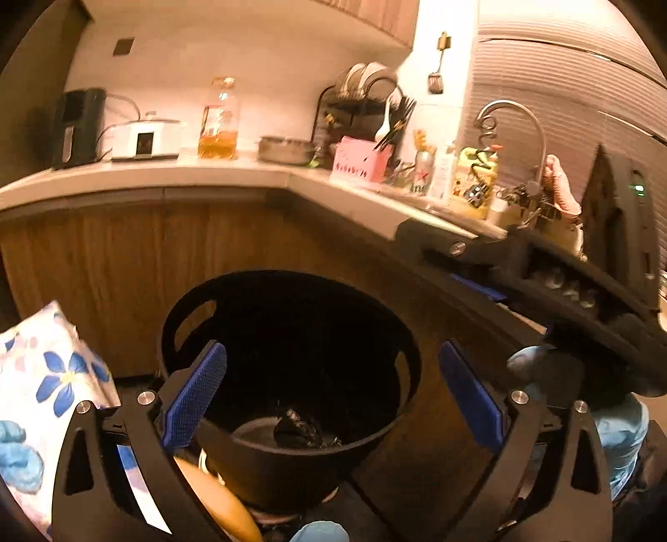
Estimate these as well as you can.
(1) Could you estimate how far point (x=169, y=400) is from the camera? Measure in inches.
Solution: Point (x=169, y=400) is at a depth of 2.6 inches.
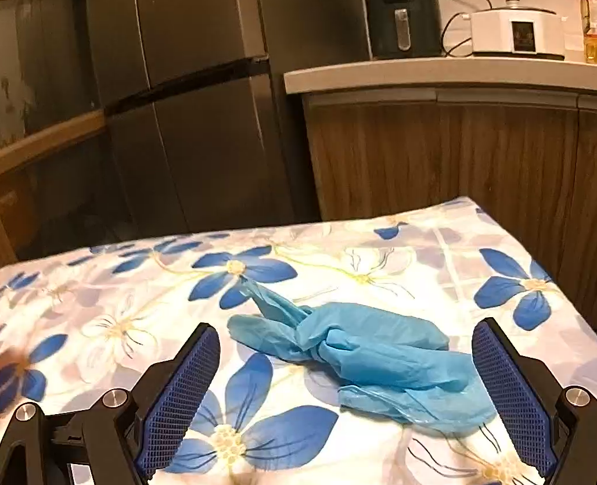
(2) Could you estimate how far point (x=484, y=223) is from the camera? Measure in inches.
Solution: Point (x=484, y=223) is at a depth of 12.7 inches.
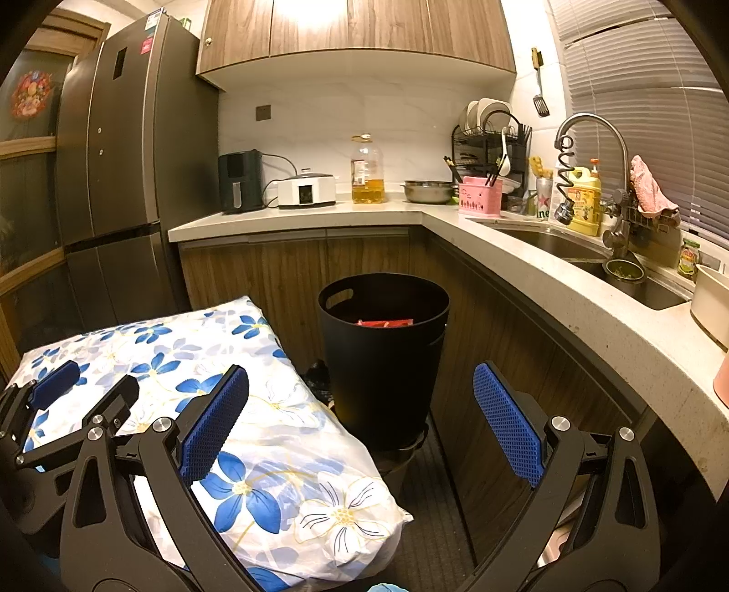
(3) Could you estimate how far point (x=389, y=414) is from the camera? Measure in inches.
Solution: Point (x=389, y=414) is at a depth of 17.5 inches.
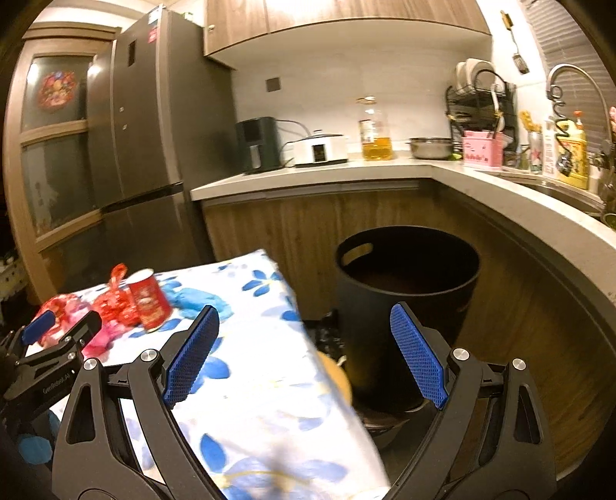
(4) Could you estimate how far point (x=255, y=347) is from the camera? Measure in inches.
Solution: Point (x=255, y=347) is at a depth of 11.2 inches.
